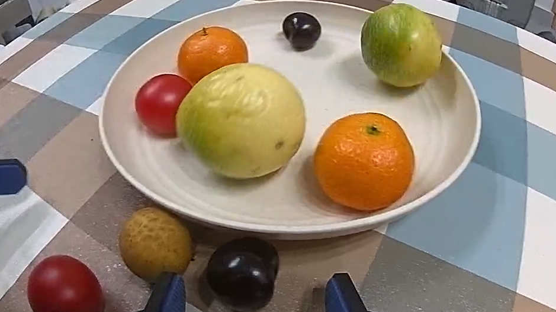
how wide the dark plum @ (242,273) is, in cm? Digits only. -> 2.4
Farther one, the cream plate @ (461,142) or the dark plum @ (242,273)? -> cream plate
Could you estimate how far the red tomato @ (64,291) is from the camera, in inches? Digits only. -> 4.3
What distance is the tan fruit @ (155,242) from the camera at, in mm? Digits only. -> 124
